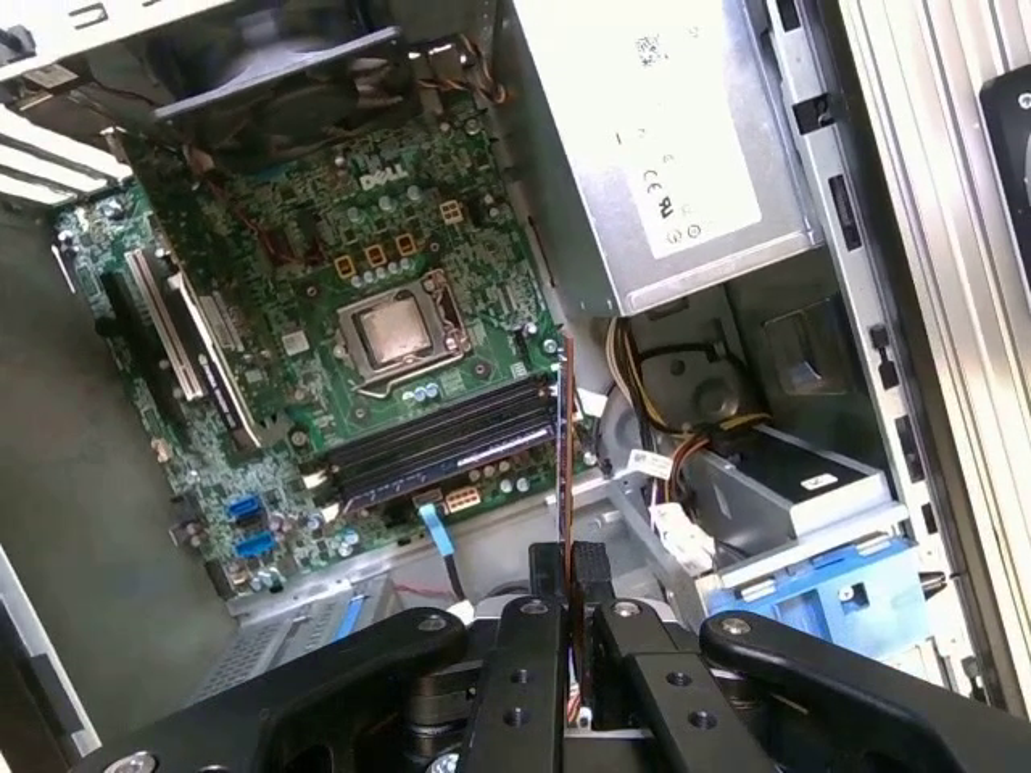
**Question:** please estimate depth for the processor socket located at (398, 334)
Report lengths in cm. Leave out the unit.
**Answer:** 36.6

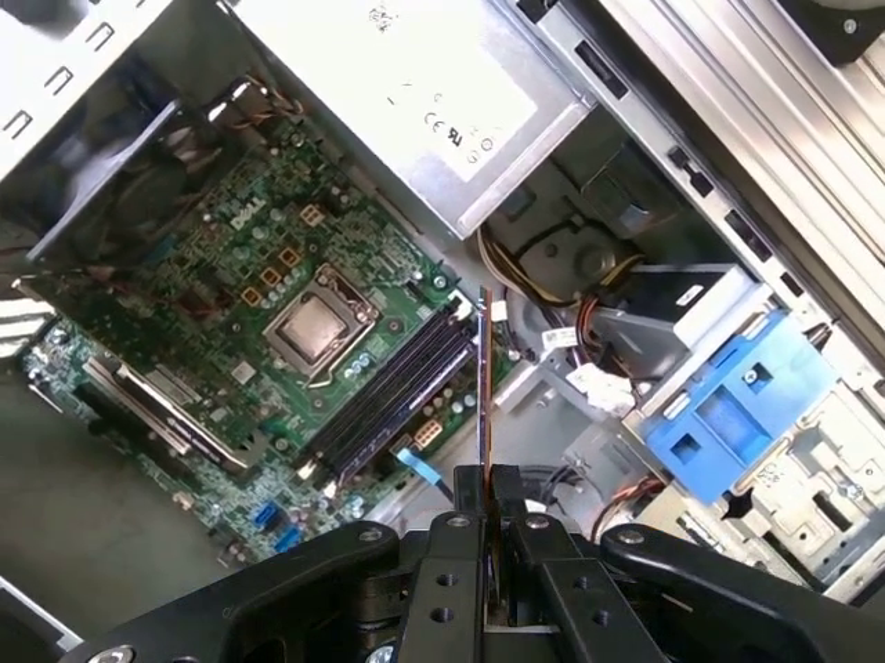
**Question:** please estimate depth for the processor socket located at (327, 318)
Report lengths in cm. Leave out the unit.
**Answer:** 36.8

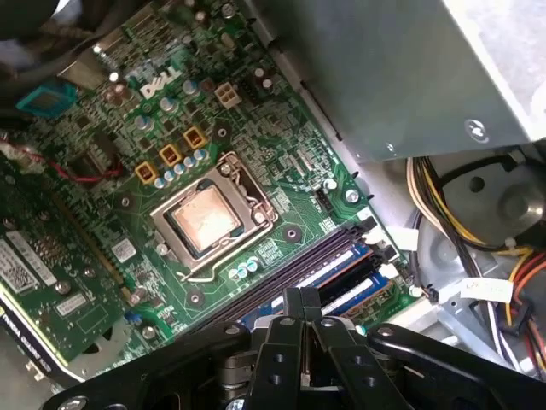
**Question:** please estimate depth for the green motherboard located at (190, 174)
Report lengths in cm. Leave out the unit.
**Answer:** 20.6

